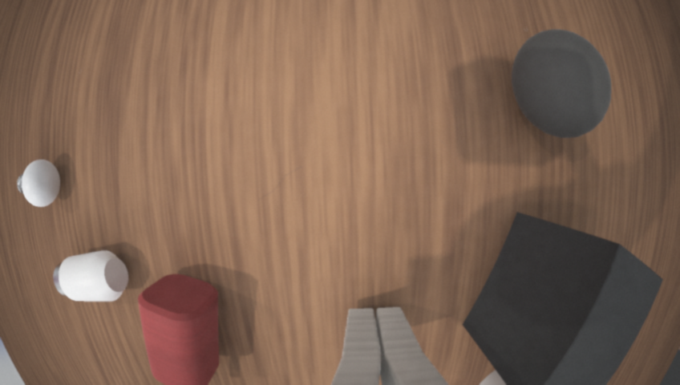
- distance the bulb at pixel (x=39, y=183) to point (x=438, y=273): 18.8 cm
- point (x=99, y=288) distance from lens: 7.6 cm
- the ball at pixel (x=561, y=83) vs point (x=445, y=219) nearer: the ball at pixel (x=561, y=83)
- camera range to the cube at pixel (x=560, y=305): 5.5 cm
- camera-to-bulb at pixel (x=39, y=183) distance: 7.3 cm
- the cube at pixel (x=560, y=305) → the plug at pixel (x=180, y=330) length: 11.6 cm
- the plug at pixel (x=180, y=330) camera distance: 6.9 cm
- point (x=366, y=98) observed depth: 9.0 cm
